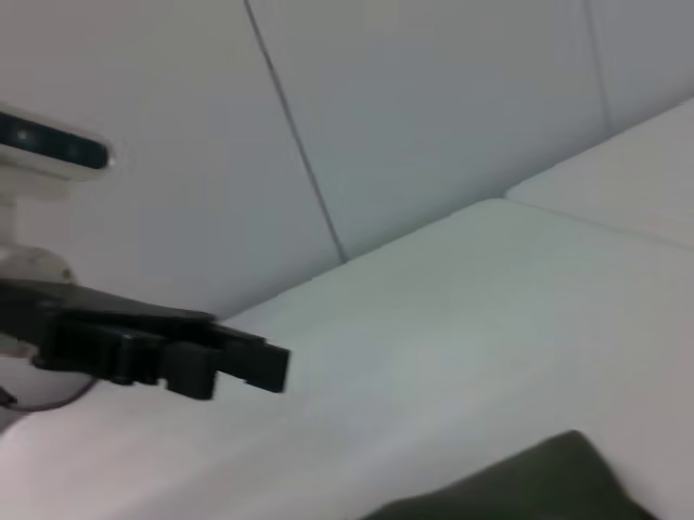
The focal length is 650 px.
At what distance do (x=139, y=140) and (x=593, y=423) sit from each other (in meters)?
0.502

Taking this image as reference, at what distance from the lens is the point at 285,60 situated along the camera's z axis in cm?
69.3

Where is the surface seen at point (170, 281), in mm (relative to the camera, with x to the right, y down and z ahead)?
(-198, 20, 715)

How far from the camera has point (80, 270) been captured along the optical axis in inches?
26.76

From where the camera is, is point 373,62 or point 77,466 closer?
point 77,466

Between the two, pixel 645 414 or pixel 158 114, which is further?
pixel 158 114

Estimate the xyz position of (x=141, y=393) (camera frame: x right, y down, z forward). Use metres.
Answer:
(-0.201, 0.124, 0.628)

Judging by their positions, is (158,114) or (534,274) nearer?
(534,274)

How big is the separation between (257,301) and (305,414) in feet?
0.895

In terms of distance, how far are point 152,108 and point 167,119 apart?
0.057 feet

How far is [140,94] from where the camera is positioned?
2.147ft

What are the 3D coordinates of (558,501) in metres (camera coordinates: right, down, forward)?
(0.100, 0.116, 0.322)

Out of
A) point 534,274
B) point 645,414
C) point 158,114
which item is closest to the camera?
point 645,414

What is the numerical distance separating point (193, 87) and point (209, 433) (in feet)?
1.148

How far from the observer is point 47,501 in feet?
1.695

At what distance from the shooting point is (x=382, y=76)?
0.731 meters

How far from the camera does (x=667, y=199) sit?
0.617 metres

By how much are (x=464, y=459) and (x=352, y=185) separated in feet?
1.380

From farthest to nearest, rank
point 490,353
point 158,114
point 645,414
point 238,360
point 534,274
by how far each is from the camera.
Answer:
point 158,114, point 534,274, point 490,353, point 645,414, point 238,360

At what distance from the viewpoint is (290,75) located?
0.699 m

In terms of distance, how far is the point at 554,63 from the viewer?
79.5 cm

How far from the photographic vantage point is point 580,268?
55.5 cm

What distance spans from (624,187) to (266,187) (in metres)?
0.375
